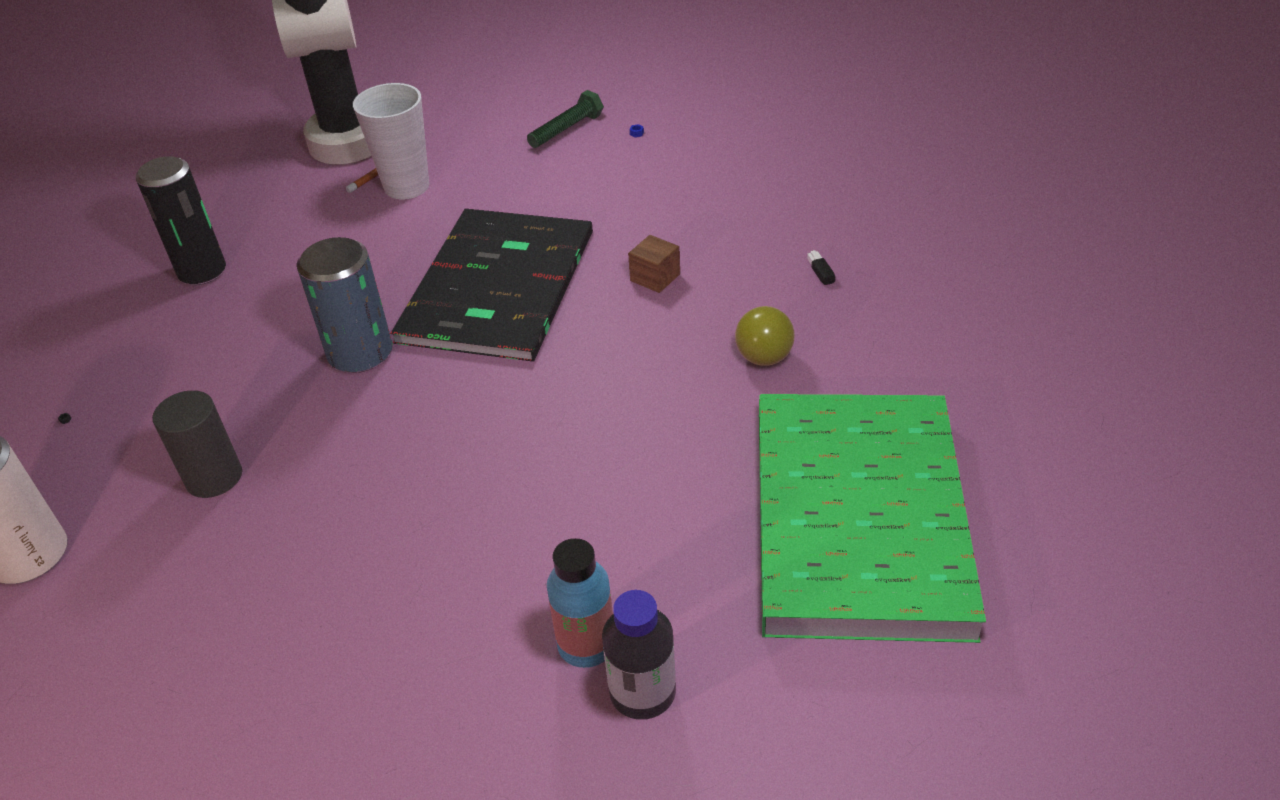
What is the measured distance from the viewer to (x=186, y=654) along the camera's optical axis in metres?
0.89

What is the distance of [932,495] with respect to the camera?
36.71 inches

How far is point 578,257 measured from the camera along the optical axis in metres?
1.22

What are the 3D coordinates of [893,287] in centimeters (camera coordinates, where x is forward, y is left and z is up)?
(117.0, -26.2, 11.6)

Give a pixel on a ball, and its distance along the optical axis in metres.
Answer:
(764,335), 1.056 metres

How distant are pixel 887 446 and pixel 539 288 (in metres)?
0.41

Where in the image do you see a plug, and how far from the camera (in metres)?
(821, 268), 1.180 metres

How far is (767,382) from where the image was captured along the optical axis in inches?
42.47

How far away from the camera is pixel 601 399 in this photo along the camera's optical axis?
1.07 metres

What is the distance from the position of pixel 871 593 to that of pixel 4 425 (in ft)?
2.72

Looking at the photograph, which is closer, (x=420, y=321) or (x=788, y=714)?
(x=788, y=714)

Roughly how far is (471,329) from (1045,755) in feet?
2.14

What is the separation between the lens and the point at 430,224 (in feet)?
4.24

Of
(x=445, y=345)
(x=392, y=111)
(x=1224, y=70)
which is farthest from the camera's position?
(x=1224, y=70)

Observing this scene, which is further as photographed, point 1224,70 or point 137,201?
point 1224,70

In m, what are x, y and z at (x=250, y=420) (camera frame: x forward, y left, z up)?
(1.078, 0.370, -0.020)

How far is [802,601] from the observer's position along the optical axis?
864 mm

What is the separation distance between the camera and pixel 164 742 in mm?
837

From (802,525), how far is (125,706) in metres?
0.54
